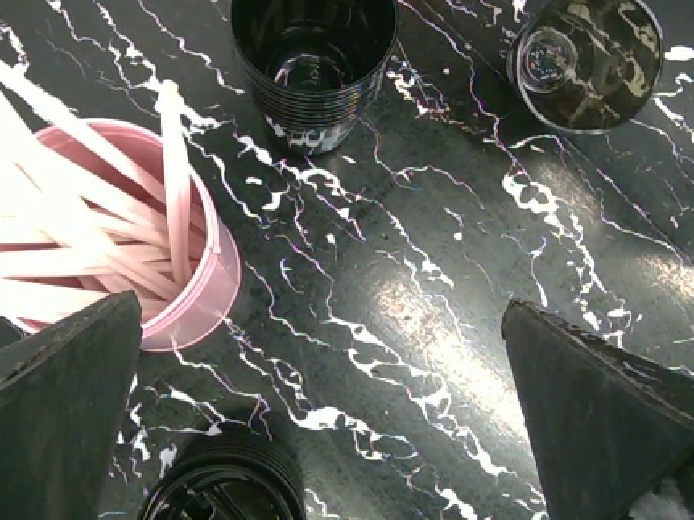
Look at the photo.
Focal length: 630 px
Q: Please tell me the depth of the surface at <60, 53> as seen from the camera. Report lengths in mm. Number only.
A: 446
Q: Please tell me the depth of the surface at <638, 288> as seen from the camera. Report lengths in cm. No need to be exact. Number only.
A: 46
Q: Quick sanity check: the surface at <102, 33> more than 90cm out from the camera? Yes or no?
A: No
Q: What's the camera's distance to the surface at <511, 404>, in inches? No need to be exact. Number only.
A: 17
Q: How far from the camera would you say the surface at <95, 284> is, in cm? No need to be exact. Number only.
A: 33
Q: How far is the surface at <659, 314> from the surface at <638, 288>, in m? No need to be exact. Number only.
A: 0.02
